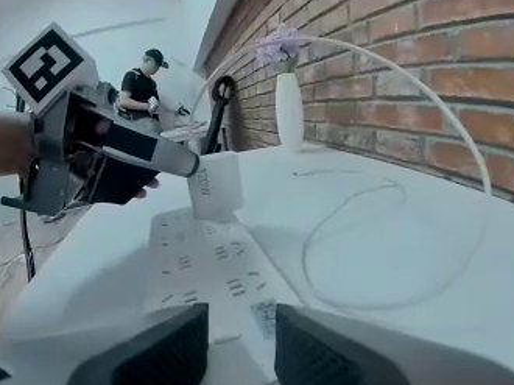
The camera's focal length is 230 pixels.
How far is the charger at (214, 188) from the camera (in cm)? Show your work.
Physical size: about 5.4 cm
Edge pixels: (188, 192), (239, 185)
Size in pixels = sqrt((239 - 188)^2 + (192 - 185)^2) = 51 px
Depth = focal length * physical size / size in pixels = 230 * 5.4 / 51 = 24.4 cm
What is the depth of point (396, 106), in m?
0.393
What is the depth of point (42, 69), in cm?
14.6
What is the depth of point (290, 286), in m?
0.178
